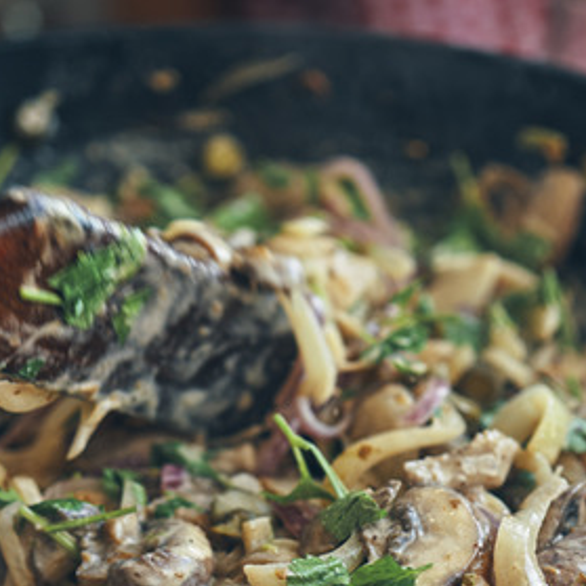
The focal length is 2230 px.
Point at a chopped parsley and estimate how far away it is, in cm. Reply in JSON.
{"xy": [337, 492], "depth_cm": 47.6}
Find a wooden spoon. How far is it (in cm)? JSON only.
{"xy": [24, 286], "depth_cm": 46.0}
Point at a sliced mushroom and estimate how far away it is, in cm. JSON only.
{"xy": [435, 542], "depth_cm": 45.2}
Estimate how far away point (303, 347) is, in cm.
49.9
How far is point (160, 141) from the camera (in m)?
0.609
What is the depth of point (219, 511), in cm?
48.8
